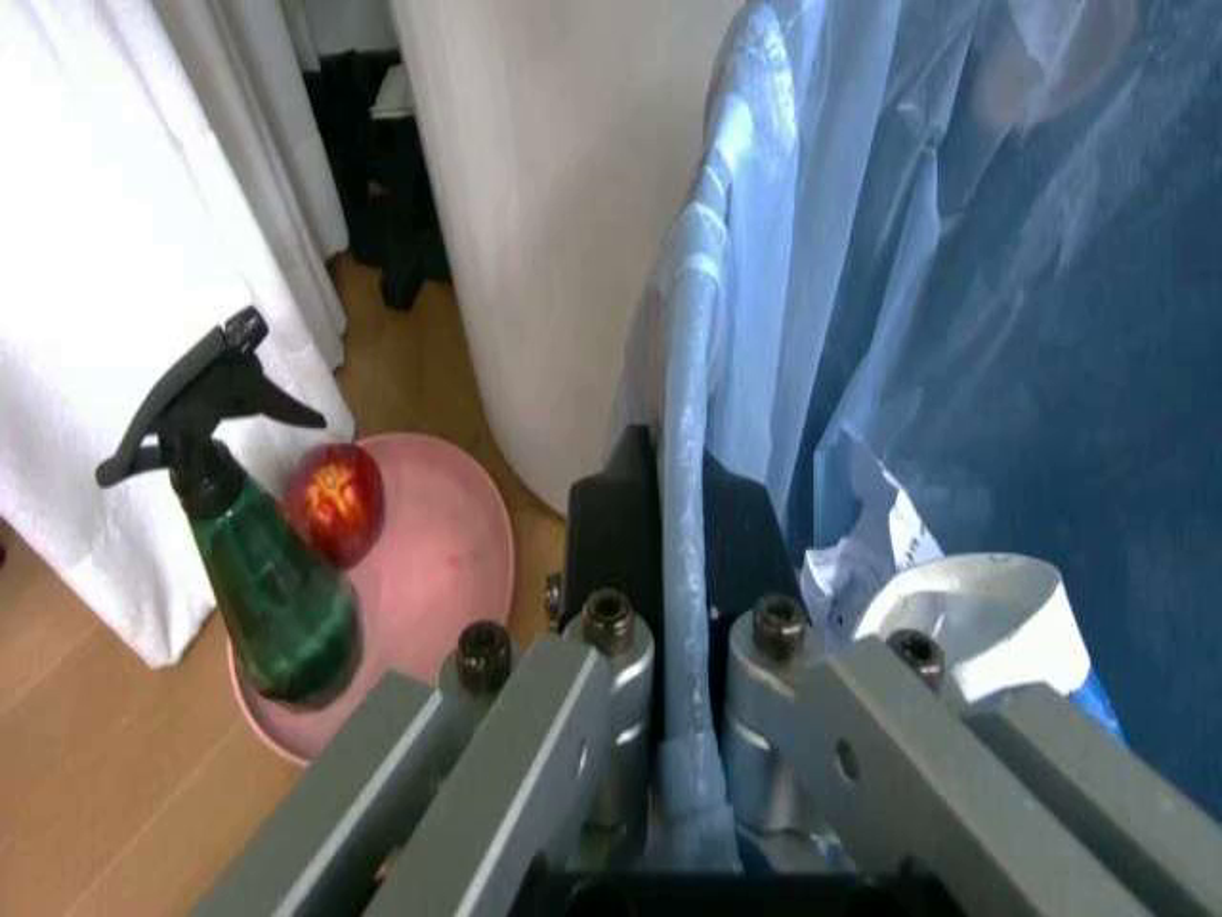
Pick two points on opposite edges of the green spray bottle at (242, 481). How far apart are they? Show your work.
Actual size: about 19.8 cm
Edges: (163, 377), (360, 637)
Apparent size = sqrt((360 - 163)^2 + (637 - 377)^2) = 326 px
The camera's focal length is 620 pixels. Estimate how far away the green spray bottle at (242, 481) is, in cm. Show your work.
Depth = focal length * actual size / apparent size = 620 * 19.8 / 326 = 37.7 cm
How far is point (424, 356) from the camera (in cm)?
58.8
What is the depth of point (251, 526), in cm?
34.7
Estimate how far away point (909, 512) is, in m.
0.226
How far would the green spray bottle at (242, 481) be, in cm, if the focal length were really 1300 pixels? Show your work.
Depth = focal length * actual size / apparent size = 1300 * 19.8 / 326 = 79.0 cm
